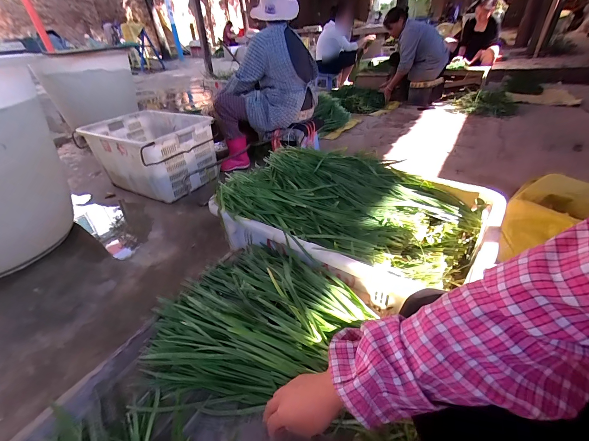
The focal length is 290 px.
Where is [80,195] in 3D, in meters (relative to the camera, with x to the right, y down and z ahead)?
(-1.303, -0.151, 1.741)

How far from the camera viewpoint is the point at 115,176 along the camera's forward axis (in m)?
1.68

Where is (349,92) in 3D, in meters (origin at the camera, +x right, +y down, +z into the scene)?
(0.475, -1.107, 2.465)

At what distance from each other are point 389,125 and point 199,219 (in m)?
1.61

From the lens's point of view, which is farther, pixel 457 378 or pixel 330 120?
pixel 330 120

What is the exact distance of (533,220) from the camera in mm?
1023

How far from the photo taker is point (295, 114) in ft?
5.28

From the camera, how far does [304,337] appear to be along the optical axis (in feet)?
1.48

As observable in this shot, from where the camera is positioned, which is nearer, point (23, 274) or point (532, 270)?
point (532, 270)

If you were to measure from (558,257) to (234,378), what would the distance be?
433mm

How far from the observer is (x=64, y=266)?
3.809 ft

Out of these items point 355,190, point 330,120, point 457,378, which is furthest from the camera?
point 330,120

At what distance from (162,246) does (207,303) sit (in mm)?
765

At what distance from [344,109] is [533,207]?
1624mm

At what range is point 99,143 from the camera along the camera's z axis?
1515 millimetres

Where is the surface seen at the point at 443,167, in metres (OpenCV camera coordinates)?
(0.858, -0.305, 1.642)

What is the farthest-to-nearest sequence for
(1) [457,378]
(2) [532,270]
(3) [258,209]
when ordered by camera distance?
(3) [258,209] > (1) [457,378] > (2) [532,270]

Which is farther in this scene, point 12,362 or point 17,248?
point 17,248

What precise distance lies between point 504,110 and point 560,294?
8.967 ft

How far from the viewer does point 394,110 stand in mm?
2446

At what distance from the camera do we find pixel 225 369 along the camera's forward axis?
18.04 inches

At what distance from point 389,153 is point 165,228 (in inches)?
55.56

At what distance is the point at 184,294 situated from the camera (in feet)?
2.00
